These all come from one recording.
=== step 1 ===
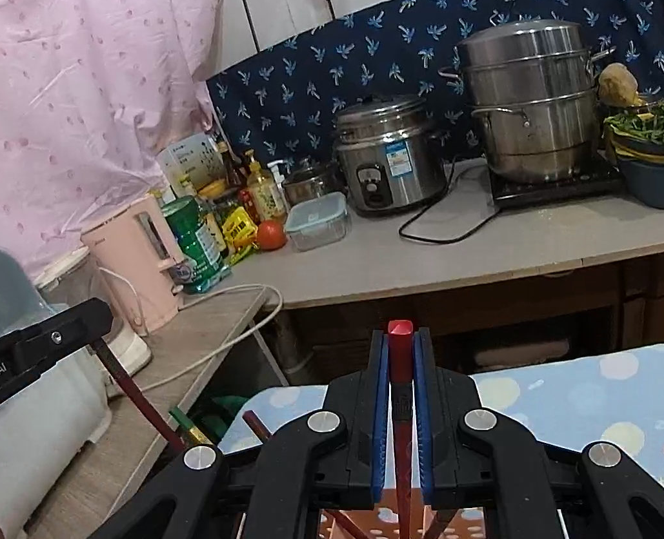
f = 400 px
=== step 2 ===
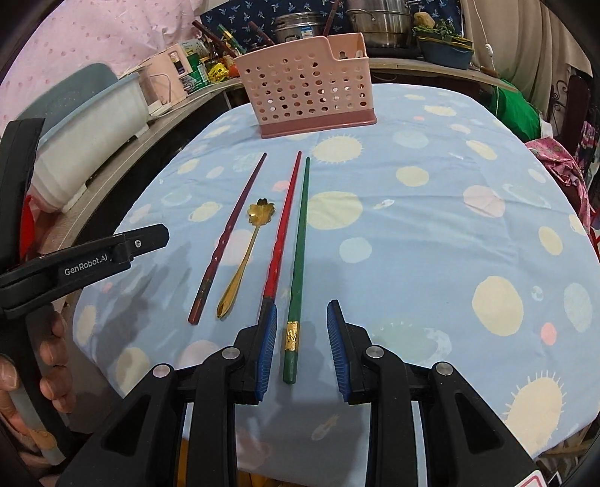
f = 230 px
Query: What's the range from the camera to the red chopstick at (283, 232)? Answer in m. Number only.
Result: 0.197
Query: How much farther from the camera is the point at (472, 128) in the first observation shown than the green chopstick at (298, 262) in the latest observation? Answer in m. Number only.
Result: 0.872
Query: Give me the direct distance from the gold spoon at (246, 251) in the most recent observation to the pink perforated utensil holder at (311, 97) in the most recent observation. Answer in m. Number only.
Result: 0.237
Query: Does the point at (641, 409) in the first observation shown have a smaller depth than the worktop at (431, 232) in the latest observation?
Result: no
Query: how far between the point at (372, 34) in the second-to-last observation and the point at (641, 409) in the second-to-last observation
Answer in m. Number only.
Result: 1.063
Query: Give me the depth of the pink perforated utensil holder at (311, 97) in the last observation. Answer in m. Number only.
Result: 0.275
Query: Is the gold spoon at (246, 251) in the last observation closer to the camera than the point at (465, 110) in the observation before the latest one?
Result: yes
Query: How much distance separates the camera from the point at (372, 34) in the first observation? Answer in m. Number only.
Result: 0.965
